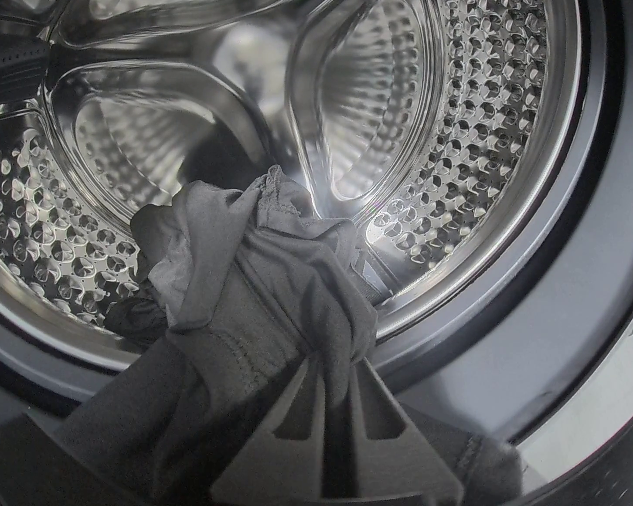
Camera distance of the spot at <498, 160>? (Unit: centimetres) 19.1 centimetres.
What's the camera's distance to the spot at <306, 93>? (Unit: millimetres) 211 millimetres.
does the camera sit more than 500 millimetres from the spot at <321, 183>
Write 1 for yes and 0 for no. 0
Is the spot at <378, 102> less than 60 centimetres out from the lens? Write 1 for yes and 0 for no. 1
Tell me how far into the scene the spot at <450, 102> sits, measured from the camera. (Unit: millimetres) 231 millimetres.
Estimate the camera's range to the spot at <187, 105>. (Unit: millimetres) 194 millimetres.
